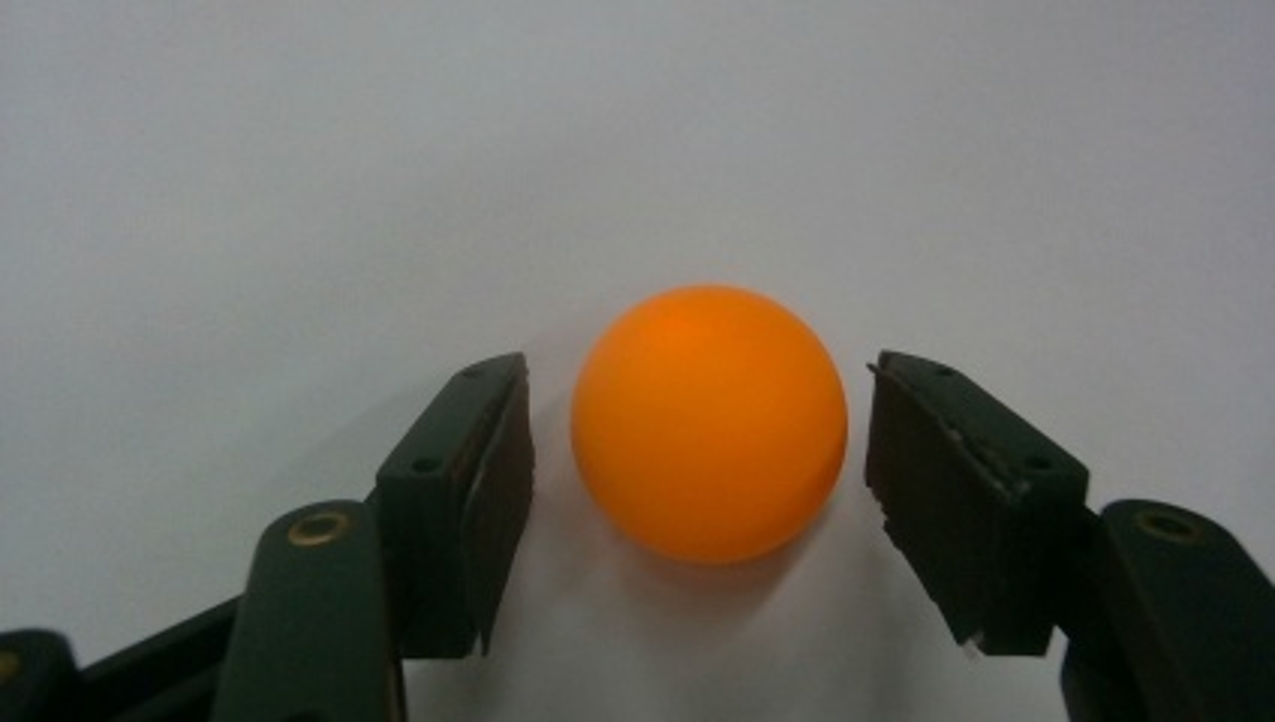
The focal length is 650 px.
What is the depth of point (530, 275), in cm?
12.9
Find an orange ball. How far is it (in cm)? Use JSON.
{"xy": [708, 422], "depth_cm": 7.9}
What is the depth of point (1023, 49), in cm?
20.2
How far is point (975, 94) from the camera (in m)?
0.185
